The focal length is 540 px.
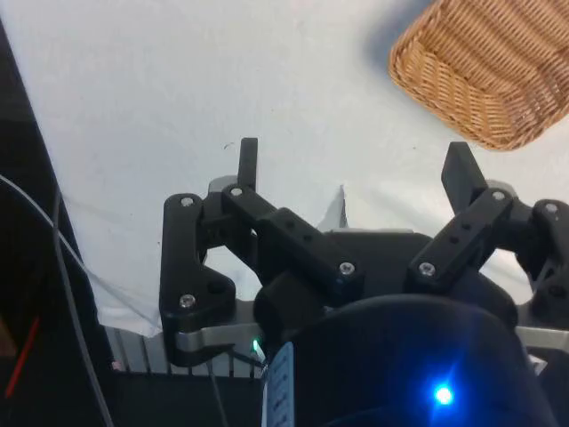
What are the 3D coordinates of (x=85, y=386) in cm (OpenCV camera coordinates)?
(-39.7, 32.4, 108.1)

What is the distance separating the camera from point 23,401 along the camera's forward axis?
3.454ft

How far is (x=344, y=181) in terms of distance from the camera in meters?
0.696

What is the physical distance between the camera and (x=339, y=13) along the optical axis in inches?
21.27

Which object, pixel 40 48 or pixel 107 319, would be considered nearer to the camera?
pixel 40 48

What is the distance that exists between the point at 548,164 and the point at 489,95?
14.1 centimetres

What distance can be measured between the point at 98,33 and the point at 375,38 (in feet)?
0.939

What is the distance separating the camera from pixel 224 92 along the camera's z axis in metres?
0.609

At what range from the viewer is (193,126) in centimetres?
64.4

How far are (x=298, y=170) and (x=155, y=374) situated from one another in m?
0.606

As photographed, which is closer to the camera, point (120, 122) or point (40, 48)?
point (40, 48)

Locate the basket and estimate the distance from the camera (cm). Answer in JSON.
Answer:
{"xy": [484, 80], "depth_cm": 57.5}

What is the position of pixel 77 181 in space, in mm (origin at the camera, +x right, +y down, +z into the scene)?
(-274, -54, 715)

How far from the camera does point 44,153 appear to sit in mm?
692

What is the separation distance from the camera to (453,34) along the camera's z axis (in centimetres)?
53.4

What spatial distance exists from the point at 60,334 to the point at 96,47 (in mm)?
739

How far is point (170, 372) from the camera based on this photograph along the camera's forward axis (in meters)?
1.072

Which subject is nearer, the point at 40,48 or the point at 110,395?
the point at 40,48
